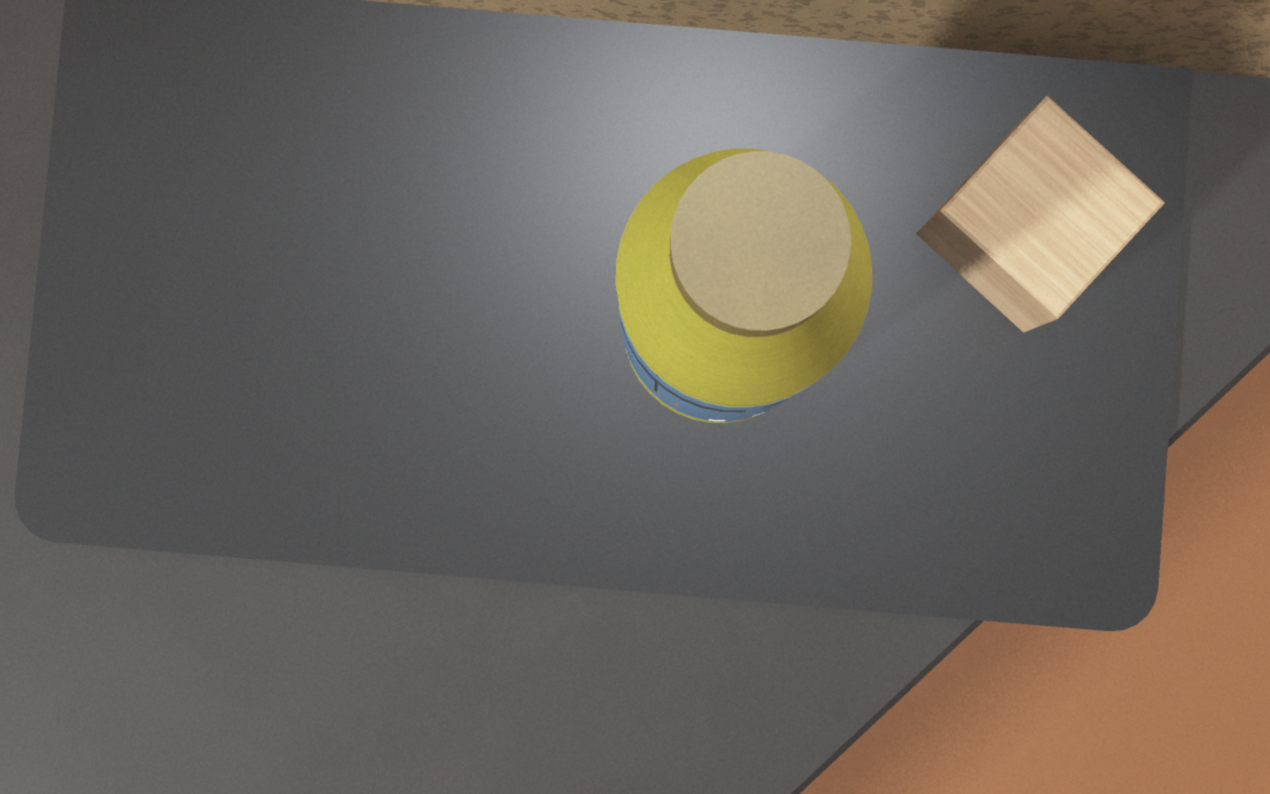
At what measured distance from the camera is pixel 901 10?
40.5 centimetres

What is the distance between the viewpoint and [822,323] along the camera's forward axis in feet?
1.00

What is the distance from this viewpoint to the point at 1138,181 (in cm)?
39.5

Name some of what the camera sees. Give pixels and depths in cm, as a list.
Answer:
- bottle [740,283]: 27.7 cm

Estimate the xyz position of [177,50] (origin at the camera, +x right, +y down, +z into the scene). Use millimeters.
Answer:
(-120, -91, 436)

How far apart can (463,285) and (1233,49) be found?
202 millimetres

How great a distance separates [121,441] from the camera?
431 mm

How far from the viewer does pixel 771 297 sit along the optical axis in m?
0.28

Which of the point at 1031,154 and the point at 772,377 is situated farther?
the point at 1031,154

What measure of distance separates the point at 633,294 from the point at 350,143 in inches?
5.77

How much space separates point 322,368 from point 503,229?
0.06 meters

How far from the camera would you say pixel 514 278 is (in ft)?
1.42

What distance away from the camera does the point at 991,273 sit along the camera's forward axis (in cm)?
40.6

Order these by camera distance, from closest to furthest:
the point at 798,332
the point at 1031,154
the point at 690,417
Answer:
the point at 798,332, the point at 1031,154, the point at 690,417

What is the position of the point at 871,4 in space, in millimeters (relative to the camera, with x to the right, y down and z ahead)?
(57, -94, 402)

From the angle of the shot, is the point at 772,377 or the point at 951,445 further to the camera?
the point at 951,445

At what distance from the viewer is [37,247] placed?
436 millimetres

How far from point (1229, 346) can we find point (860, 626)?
120 mm
